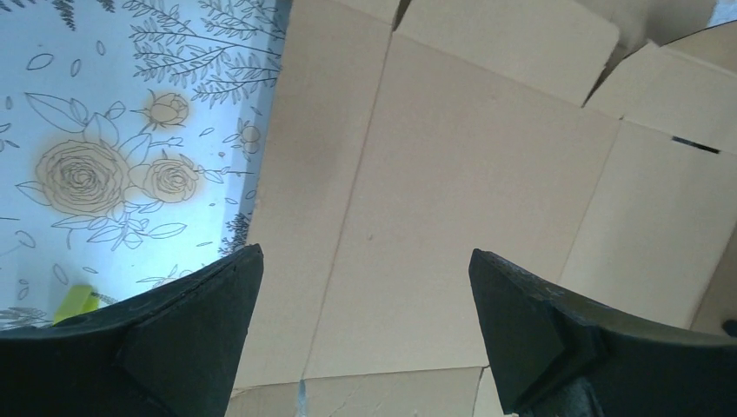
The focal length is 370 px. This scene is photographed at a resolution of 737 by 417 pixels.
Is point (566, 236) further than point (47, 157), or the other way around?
point (566, 236)

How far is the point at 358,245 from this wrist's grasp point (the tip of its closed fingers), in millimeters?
120

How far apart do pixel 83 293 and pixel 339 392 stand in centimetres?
19.9

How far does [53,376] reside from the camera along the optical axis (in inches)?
2.12

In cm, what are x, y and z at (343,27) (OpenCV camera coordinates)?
(-1.5, -10.5, 21.1)

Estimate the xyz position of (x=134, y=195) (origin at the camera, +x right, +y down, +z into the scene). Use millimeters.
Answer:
(-132, -10, 207)

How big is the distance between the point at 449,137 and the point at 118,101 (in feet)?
0.655

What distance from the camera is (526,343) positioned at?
0.323 feet

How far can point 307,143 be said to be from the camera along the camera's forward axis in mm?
222

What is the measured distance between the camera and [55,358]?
2.12 inches

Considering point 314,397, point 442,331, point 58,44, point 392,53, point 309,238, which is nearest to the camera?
point 58,44

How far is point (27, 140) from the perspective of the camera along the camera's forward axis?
0.181m

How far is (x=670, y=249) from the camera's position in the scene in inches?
15.16

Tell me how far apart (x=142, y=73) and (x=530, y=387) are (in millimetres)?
220

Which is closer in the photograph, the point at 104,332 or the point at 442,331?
the point at 104,332

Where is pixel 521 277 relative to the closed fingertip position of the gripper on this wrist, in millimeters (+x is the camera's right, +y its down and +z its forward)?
(46, 0, -40)

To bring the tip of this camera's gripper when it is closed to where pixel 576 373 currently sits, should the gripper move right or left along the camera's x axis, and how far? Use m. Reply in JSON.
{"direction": "right", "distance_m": 0.044}

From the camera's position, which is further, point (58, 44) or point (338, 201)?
point (338, 201)

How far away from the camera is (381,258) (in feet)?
0.924

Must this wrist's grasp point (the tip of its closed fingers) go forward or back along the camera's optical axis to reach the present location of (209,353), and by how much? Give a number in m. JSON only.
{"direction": "back", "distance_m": 0.045}

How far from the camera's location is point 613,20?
28.8cm

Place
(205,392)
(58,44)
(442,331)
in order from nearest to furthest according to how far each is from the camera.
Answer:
(205,392) < (58,44) < (442,331)

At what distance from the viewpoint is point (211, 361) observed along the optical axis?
4.18 inches

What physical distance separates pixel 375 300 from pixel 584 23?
0.810 feet

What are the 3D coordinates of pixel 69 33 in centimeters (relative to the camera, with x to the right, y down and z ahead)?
(-14.3, -8.5, 17.6)

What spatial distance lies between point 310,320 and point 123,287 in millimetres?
122

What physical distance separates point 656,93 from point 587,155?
0.289 feet
